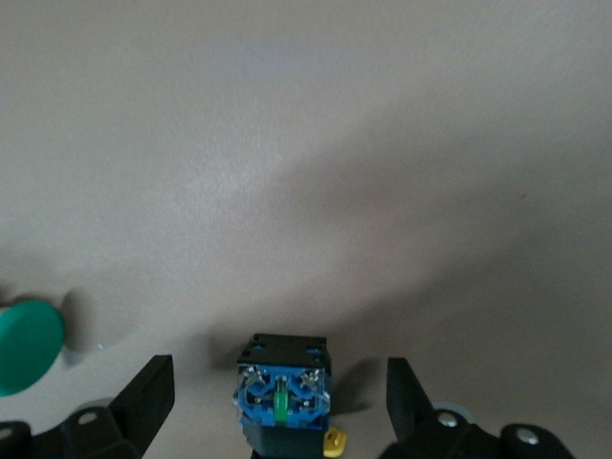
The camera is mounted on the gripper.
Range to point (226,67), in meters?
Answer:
0.152 meters
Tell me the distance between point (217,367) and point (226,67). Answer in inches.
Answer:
5.2 inches
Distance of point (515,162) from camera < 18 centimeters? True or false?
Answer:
true
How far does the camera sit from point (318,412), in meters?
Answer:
0.134 meters
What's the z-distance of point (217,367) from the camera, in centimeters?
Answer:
16.9 centimeters
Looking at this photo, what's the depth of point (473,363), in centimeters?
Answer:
15.6 centimeters
